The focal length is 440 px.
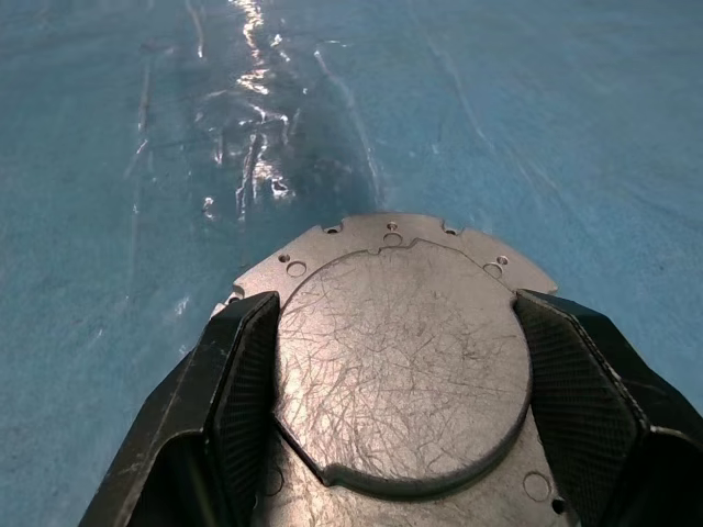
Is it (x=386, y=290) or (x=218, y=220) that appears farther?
(x=218, y=220)

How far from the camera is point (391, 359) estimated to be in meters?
0.089

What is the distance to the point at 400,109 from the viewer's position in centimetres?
22.6

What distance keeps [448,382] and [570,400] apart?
0.021 m

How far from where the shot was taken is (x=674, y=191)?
0.181 m

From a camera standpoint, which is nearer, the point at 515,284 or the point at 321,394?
the point at 321,394

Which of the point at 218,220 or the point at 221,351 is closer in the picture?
the point at 221,351

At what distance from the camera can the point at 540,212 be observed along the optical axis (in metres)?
0.177

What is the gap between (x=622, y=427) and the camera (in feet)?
0.208

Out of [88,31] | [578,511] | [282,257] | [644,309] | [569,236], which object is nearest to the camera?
[578,511]

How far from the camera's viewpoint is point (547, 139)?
0.676ft

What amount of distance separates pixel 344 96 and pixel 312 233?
0.478 ft

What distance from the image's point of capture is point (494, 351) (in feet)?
0.295

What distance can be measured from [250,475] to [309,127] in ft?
0.588

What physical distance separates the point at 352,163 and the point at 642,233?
12.2 centimetres

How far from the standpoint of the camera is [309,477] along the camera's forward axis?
7.8cm

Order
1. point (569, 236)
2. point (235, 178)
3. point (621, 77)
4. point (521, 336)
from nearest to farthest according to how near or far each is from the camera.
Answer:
point (521, 336) < point (569, 236) < point (235, 178) < point (621, 77)

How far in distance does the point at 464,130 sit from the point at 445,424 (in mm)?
169

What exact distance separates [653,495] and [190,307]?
13.8 cm

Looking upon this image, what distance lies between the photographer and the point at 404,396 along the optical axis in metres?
0.083

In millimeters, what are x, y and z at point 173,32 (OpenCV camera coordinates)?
(-117, -158, 290)

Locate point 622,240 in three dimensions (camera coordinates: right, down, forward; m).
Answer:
(0.106, -0.010, 0.166)

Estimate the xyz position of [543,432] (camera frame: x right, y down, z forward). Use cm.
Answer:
(3.8, 3.2, 8.3)
